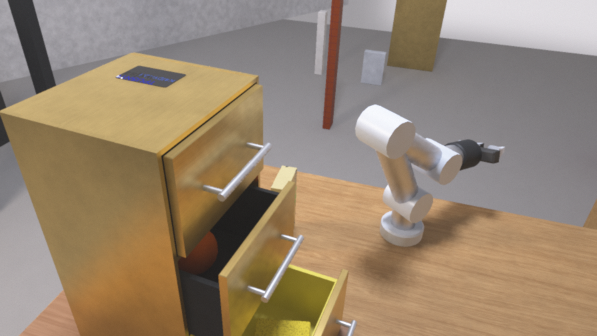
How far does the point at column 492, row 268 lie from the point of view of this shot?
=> Estimated at 102.3 cm.
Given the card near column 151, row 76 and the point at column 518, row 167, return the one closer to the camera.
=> The card near column 151, row 76 is the nearer one.
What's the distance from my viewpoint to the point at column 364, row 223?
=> The depth is 114.2 cm.
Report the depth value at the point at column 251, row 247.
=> Its depth is about 61.1 cm.
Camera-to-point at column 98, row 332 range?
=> 74.1 cm from the camera.
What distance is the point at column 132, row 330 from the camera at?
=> Depth: 69.3 cm.
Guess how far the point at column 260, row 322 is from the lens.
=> Estimated at 83.5 cm.
